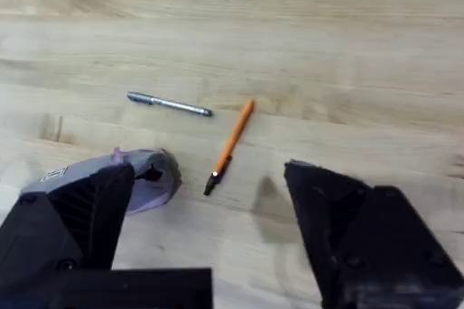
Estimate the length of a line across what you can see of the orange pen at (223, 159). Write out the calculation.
Physical size ≈ 14.5 cm
Opposite edges: (207, 195), (252, 100)
Size in pixels = sqrt((252 - 207)^2 + (195 - 100)^2) = 105 px
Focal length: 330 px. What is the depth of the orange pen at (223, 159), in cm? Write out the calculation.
Distance from the camera = focal length * physical size / size in pixels = 330 * 14.5 / 105 = 45.6 cm
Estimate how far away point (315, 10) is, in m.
0.452
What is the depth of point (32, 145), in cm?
58.1
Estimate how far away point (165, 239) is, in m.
0.474
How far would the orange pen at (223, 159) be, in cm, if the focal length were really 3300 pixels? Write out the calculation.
Distance from the camera = focal length * physical size / size in pixels = 3300 * 14.5 / 105 = 455.7 cm
